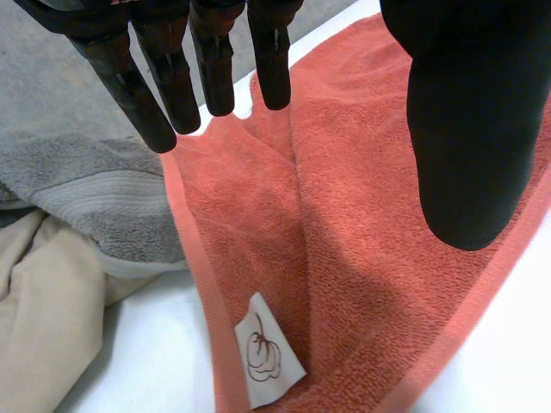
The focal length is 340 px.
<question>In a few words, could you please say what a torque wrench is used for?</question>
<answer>tightening bolts to a set torque</answer>
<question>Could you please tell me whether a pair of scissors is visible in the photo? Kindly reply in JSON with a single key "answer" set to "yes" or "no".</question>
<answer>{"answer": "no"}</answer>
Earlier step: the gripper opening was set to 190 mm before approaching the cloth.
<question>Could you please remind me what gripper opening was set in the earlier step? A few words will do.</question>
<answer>190 mm</answer>
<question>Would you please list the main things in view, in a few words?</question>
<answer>orange-red towel, grey towel, beige cloth, white tag, black gripper fingers</answer>
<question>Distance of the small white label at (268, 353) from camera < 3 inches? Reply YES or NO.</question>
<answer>NO</answer>
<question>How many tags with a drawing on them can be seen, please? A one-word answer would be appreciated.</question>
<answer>One</answer>
